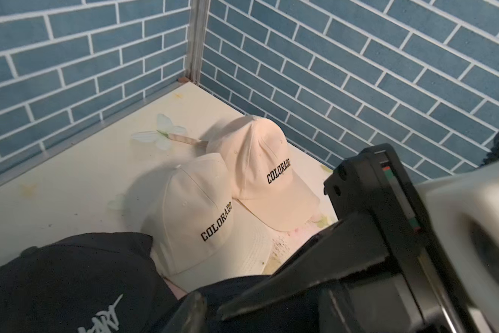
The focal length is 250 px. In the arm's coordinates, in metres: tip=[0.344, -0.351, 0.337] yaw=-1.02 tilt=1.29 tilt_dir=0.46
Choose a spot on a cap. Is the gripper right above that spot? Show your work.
Cap: at (268, 188)
Going straight down, the gripper lands at: (250, 311)
Offset right in the picture ≈ 0.103 m
Offset up in the picture ≈ 0.294 m
Picture right, in the arm's axes = (cos(yaw), sin(yaw)) = (cos(-1.02), sin(-1.02)) = (0.523, -0.852)
Picture up, in the arm's axes = (-sin(yaw), cos(yaw)) = (0.852, 0.523)
Move = offset right × picture right + offset up × picture up = 0.103 × (0.523, -0.852) + 0.294 × (0.852, 0.523) = (0.304, 0.066) m
New position = tip + move = (0.344, -0.351) + (0.304, 0.066) = (0.648, -0.285) m
Distance to move = √(0.304² + 0.066²) = 0.311 m
Lined up (within 0.02 m)? 0.311 ≥ 0.02, so no
